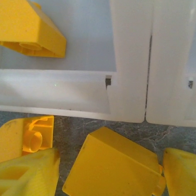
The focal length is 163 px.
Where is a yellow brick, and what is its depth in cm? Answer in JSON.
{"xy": [113, 163], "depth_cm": 7.7}
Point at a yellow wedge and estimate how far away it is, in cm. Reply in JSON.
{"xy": [24, 27], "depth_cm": 8.6}
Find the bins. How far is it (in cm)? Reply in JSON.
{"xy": [130, 98], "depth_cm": 6.2}
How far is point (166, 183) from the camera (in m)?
0.09
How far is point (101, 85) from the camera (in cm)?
6.5
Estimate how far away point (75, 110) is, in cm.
7.9
